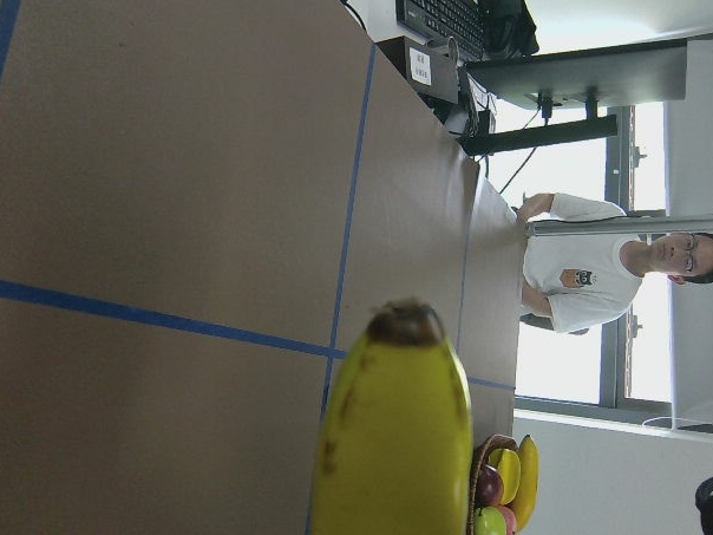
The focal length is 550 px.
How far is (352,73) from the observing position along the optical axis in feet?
2.160

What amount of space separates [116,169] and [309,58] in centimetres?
27.8

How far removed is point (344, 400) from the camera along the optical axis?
0.285 m

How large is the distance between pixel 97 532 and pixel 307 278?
299 mm

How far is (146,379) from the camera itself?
409 millimetres

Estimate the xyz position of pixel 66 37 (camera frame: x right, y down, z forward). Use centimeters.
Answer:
(-18.8, -15.0, 35.6)

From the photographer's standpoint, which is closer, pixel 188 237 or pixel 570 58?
pixel 188 237

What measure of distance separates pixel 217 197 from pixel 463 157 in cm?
60.7

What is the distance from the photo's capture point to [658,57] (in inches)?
33.71

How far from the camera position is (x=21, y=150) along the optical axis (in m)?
0.332

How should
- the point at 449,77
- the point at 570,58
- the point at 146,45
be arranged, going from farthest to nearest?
the point at 449,77
the point at 570,58
the point at 146,45

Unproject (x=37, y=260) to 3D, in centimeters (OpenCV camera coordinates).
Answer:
(-19.9, -0.4, 34.0)

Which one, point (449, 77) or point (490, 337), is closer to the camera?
point (449, 77)

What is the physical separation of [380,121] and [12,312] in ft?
1.664

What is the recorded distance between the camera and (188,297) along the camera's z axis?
443 mm

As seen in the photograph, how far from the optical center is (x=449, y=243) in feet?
3.028

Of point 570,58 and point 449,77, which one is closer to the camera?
point 570,58

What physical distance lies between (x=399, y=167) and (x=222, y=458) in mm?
457

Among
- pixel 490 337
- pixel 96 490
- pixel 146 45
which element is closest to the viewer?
pixel 96 490

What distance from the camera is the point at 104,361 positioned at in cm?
37.9

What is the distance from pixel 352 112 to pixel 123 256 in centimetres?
35.9

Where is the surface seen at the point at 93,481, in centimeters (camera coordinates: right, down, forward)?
(-17.9, 14.6, 37.1)

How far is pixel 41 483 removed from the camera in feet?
1.119
